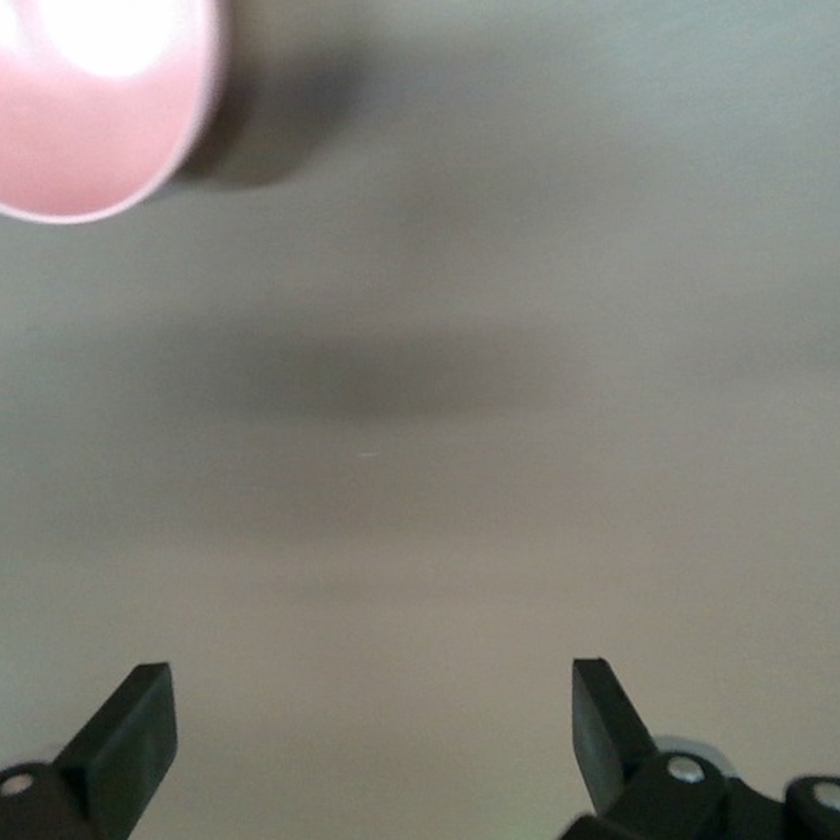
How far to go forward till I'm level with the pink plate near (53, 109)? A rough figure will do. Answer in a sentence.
The forward offset of the pink plate near (53, 109) from the gripper's fingertips along the gripper's axis is 5in.
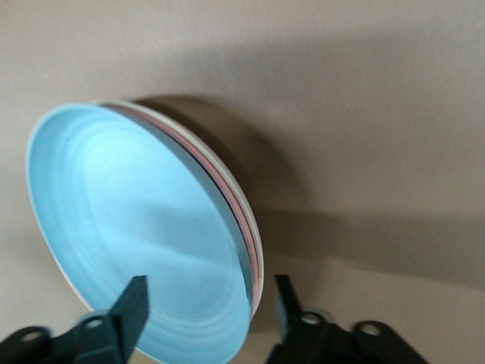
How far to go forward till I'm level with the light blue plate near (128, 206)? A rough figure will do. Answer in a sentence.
The forward offset of the light blue plate near (128, 206) from the gripper's fingertips along the gripper's axis is 2in.
